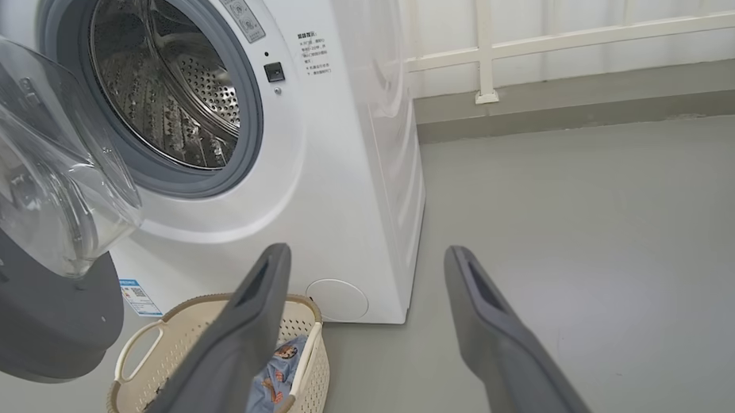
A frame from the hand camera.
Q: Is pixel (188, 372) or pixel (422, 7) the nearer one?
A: pixel (188, 372)
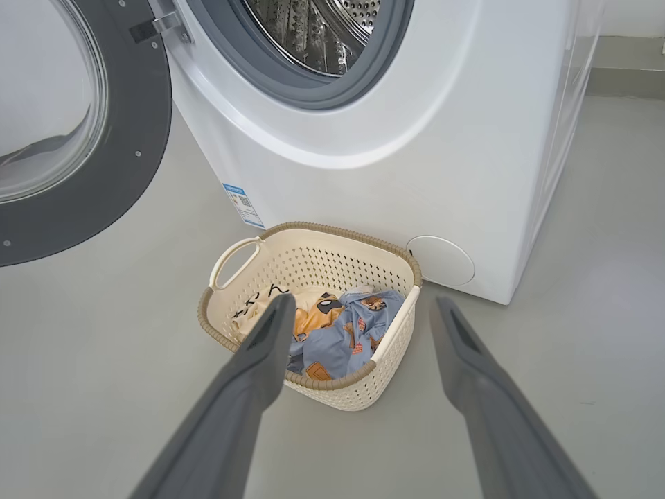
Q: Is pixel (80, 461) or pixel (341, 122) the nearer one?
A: pixel (341, 122)
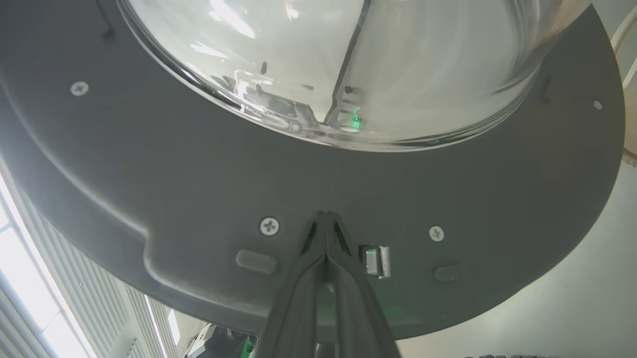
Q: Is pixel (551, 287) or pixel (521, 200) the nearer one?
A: pixel (521, 200)
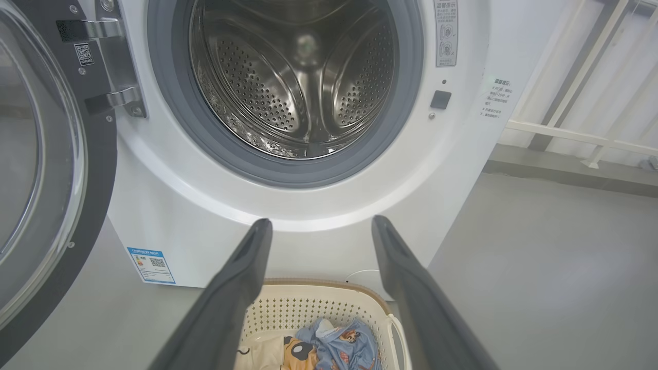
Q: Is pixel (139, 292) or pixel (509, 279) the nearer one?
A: pixel (139, 292)
